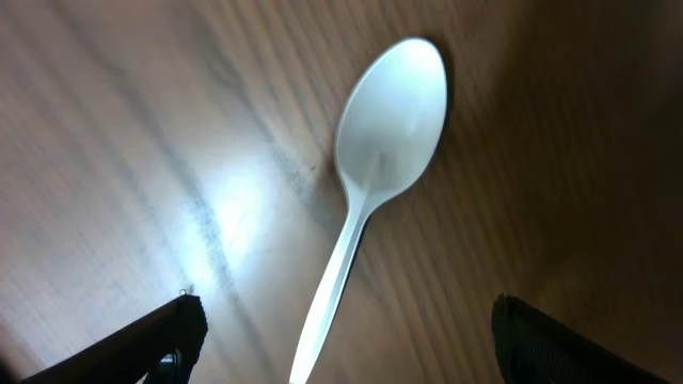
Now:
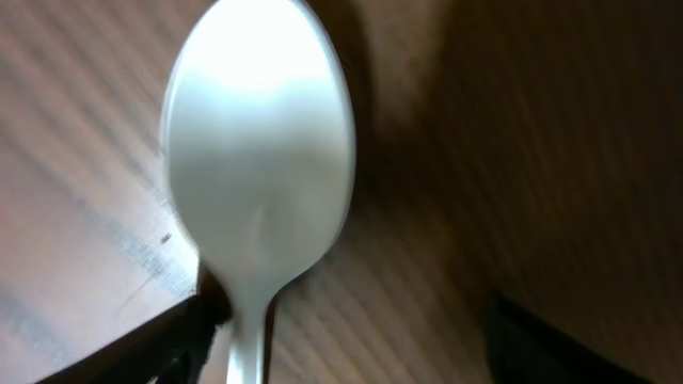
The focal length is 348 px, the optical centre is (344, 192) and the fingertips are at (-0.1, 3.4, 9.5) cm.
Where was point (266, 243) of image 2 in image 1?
[377, 174]
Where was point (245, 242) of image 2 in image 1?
[366, 172]
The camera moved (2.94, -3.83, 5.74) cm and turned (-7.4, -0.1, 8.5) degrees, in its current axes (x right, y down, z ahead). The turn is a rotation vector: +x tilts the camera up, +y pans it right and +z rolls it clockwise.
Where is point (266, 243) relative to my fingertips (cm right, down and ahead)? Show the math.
Match in image 1: (377, 174)
Lens distortion: small
Corrected for the turn = (377, 174) rotated by (7.4, 0.1, -8.5) degrees = (372, 124)
Disparity in y = 124 − 243 = -119 px
Pixels from centre = 124 − 192 = -68 px
Depth = (focal length × move down − pixels from centre × move ahead) ÷ disparity = (348 × (-3.83) − (-68) × 5.74) ÷ (-119) = (-1332.84 − (-390.32)) ÷ (-119) = -942.52 ÷ (-119) = 7.9 cm
Right of the camera = (x − centre x) × depth ÷ focal length = (266 − 344) × 7.9 ÷ 348 = -1.8 cm
Down from the camera = (y − centre y) × depth ÷ focal length = (243 − 192) × 7.9 ÷ 348 = 1.2 cm
Offset = (right, down, depth) − fingertips = (-1.8, 1.2, 7.9) − (-0.1, 3.4, 9.5) = (-1.7, -2.2, -1.6) cm
Is that point where the fingertips would close? no
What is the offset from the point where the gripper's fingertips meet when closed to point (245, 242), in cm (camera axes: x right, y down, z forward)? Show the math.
Match in image 1: (366, 172)
Lens distortion: small
Corrected for the turn = (366, 172) rotated by (7.4, 0.1, -8.5) degrees = (360, 123)
Disparity in y = 123 − 242 = -119 px
Pixels from centre = 123 − 192 = -69 px
Depth = (focal length × move down − pixels from centre × move ahead) ÷ disparity = (348 × (-3.83) − (-69) × 5.74) ÷ (-119) = (-1332.84 − (-396.06)) ÷ (-119) = -936.78 ÷ (-119) = 7.9 cm
Right of the camera = (x − centre x) × depth ÷ focal length = (245 − 344) × 7.9 ÷ 348 = -2.2 cm
Down from the camera = (y − centre y) × depth ÷ focal length = (242 − 192) × 7.9 ÷ 348 = 1.1 cm
Offset = (right, down, depth) − fingertips = (-2.2, 1.1, 7.9) − (-0.1, 3.4, 9.5) = (-2.1, -2.3, -1.6) cm
Is that point where the fingertips would close? no
